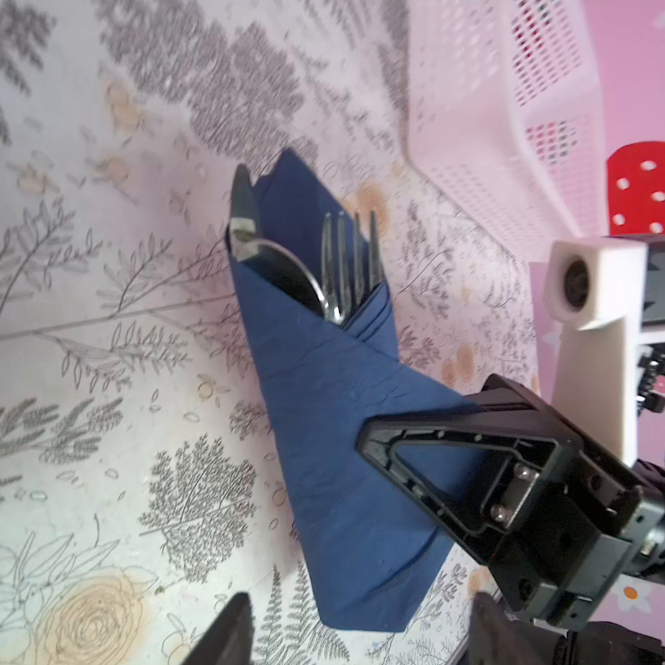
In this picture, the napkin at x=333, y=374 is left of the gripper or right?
Left.

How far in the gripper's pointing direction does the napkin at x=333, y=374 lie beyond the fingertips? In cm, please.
Approx. 8.6 cm.

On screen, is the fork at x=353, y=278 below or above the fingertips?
In the image, the fork at x=353, y=278 is above the fingertips.

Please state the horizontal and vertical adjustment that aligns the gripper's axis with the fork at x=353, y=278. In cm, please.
It's 0.2 cm left and 4.7 cm up in the gripper's frame.

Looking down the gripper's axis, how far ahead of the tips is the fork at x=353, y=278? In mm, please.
Still 97 mm.

